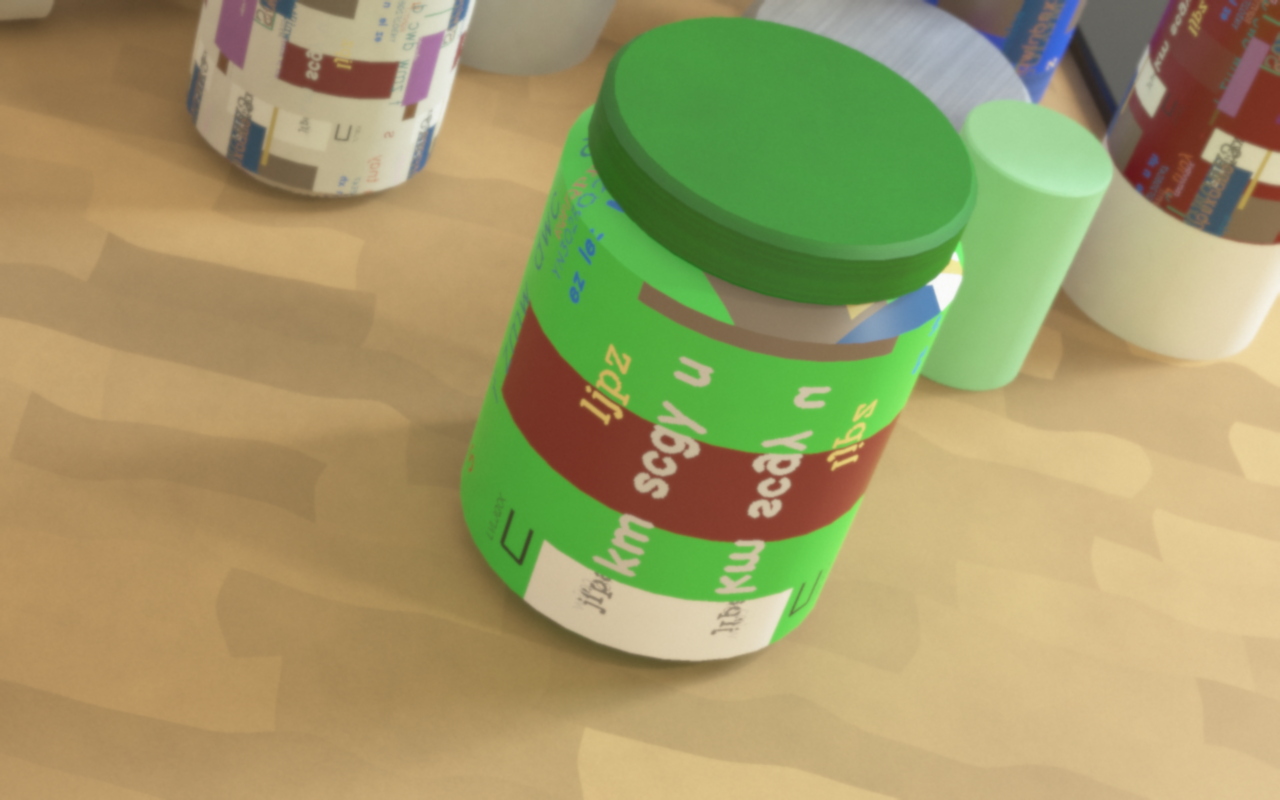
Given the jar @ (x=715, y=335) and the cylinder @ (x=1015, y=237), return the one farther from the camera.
The cylinder.
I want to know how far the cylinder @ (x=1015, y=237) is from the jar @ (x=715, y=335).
0.156 meters.
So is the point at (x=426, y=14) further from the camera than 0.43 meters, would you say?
Yes.
